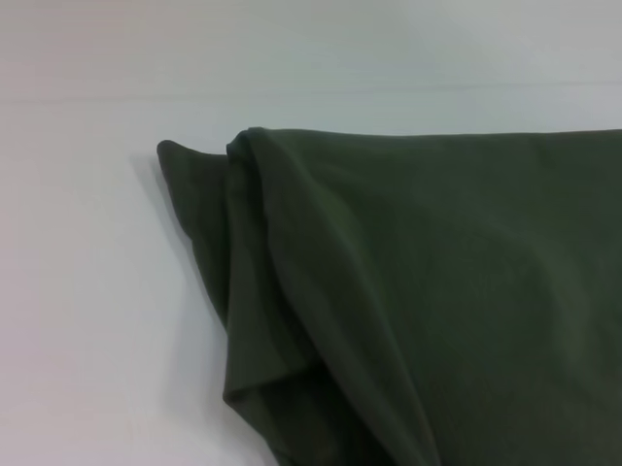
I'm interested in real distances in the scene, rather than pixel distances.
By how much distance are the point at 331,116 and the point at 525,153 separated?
5.44 inches

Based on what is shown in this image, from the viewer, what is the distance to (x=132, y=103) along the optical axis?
353 mm

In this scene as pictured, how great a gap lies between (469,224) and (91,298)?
0.208 meters

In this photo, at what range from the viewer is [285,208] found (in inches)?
11.93

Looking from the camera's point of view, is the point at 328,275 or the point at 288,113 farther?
the point at 288,113

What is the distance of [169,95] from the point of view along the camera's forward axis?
36.7cm

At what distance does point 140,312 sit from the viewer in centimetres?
25.1

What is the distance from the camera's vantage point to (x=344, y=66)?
1.474 feet

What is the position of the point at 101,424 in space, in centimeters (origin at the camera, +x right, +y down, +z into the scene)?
(-7.2, 6.6, 21.1)

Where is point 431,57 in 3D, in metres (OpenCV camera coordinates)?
(0.105, -0.150, 0.498)

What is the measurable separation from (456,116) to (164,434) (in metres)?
0.315

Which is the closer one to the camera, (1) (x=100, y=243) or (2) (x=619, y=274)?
(1) (x=100, y=243)

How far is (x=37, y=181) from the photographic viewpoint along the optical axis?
0.291m

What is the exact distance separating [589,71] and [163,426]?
1.694ft

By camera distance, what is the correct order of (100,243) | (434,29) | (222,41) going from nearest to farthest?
(100,243)
(222,41)
(434,29)

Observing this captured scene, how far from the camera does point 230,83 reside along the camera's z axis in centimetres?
39.3

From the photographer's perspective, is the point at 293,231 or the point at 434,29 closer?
the point at 293,231

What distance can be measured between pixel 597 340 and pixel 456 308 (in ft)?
0.247

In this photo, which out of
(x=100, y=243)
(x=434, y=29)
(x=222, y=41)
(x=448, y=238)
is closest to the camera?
(x=100, y=243)

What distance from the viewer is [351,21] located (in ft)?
1.687

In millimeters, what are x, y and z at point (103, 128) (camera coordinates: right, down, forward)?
(-111, -60, 330)

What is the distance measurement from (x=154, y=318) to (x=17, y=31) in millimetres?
242

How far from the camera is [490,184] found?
0.381m
